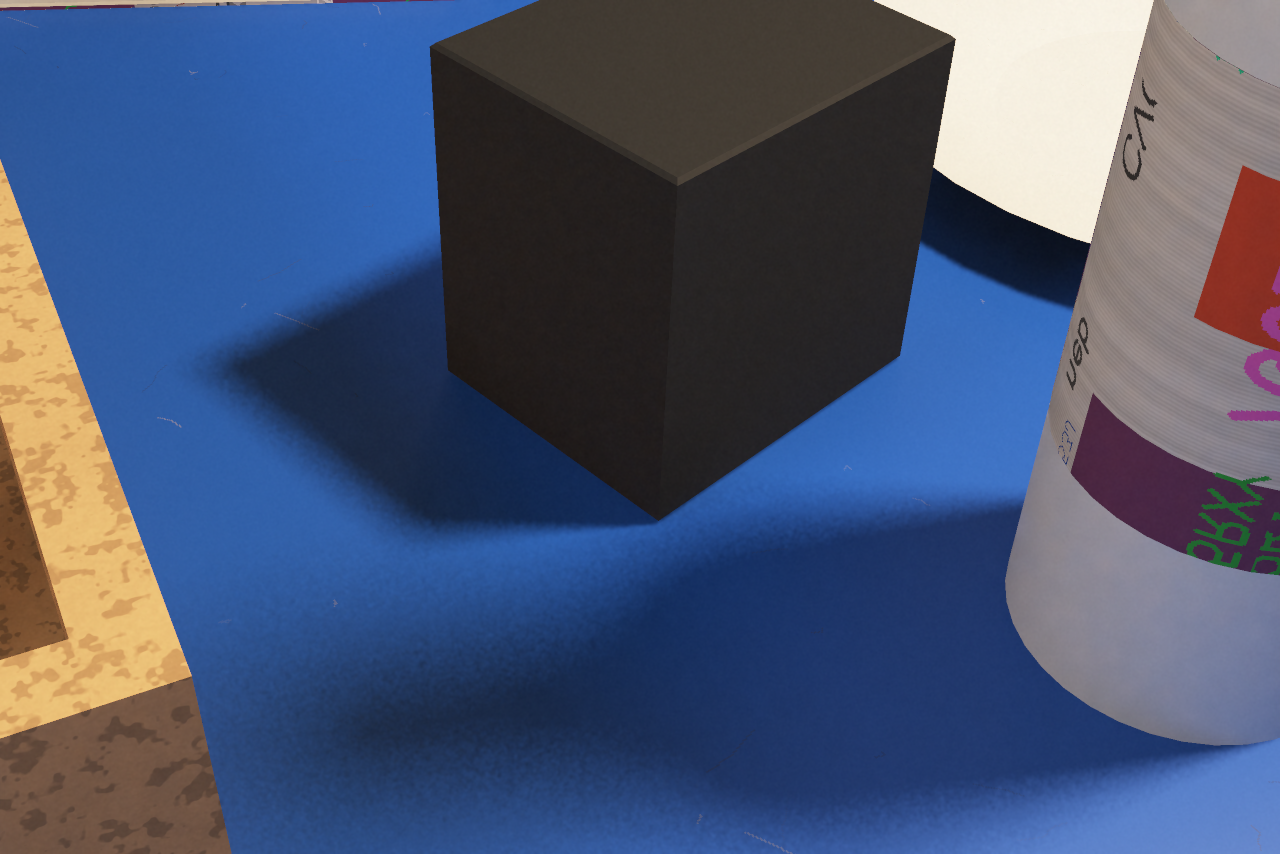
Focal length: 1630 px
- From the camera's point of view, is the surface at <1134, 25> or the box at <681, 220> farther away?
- Looks like the surface at <1134, 25>.
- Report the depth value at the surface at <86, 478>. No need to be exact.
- About 20 centimetres.
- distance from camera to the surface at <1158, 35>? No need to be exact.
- Estimated at 22 centimetres.
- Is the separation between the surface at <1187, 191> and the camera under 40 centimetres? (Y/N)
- Y
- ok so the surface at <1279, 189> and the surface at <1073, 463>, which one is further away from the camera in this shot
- It's the surface at <1073, 463>.
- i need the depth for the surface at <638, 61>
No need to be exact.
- I'd estimate 28 centimetres.
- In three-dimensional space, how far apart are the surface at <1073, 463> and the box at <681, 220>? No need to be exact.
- They're about 7 centimetres apart.
